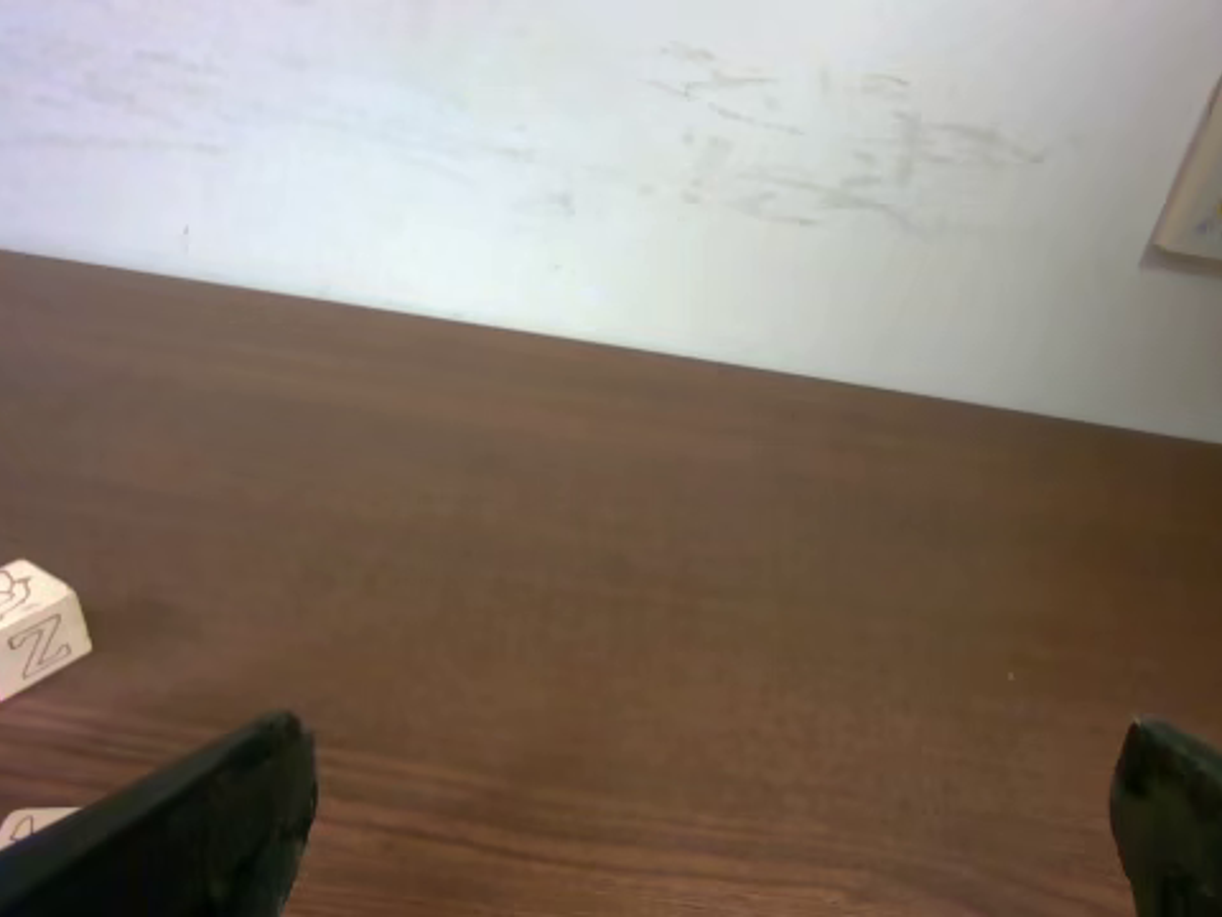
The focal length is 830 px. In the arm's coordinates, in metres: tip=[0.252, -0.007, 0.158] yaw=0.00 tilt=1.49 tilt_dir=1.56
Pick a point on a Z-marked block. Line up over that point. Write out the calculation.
Z-marked block: at (8, 627)
Where the gripper would land: below the picture
Error right in the picture ≈ -0.211 m
Error up in the picture ≈ 0.140 m
Picture right, in the arm's axes = (cos(yaw), sin(yaw)) = (cos(0.00), sin(0.00)) = (1.000, 0.000)
Picture up, in the arm's axes = (-sin(yaw), cos(yaw)) = (0.000, 1.000)
Move = error right * picture right + error up * picture up = -0.211 * (1.000, 0.000) + 0.140 * (0.000, 1.000) = (-0.211, 0.140) m
New position = tip + move = (0.252, -0.007) + (-0.211, 0.140) = (0.041, 0.133) m
Length of the move = sqrt((-0.211)^2 + 0.140^2) = 0.253 m
Lined up before moving (within 0.02 m)? 0.253 >= 0.02, so no
